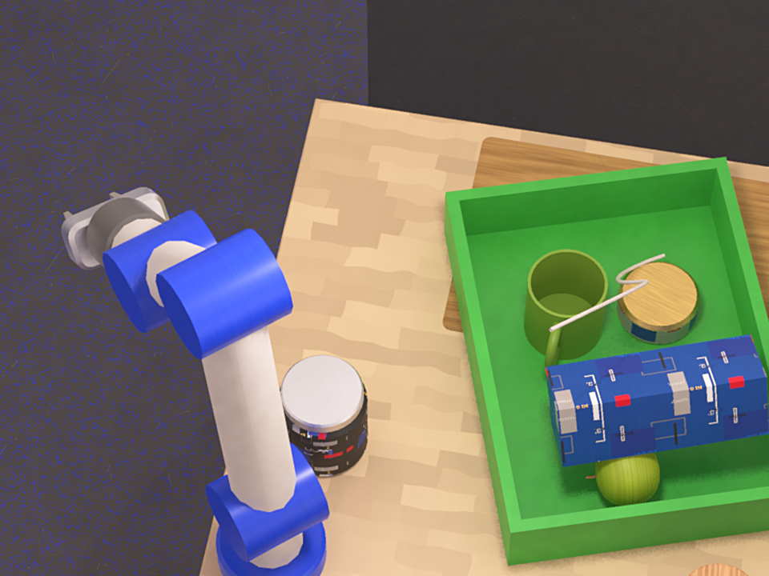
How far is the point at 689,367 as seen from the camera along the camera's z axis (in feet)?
8.530

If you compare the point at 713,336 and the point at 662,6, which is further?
the point at 662,6

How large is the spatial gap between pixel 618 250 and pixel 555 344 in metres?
0.189

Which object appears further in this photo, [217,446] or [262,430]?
[217,446]

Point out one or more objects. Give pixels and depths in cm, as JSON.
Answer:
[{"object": "mug", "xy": [562, 298], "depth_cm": 278.5}, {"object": "box", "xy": [658, 400], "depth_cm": 257.5}]

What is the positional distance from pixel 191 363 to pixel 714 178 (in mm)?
1157

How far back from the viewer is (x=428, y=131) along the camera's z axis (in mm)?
2905

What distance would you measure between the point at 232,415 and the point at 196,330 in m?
0.158

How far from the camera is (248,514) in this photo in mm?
2493

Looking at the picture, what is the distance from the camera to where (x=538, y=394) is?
8.957 ft

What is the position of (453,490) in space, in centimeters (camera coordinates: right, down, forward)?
(7.0, 20.5, 267.7)

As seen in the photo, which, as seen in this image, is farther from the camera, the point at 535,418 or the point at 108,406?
the point at 108,406

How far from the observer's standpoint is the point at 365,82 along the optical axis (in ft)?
13.146

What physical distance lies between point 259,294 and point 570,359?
57.9cm

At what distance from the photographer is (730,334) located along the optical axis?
2.767 metres

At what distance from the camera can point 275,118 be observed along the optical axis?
397.3 centimetres

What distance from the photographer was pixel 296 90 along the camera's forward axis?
3999mm

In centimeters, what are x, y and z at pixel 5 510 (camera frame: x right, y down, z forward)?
(-52.0, 30.5, 363.5)
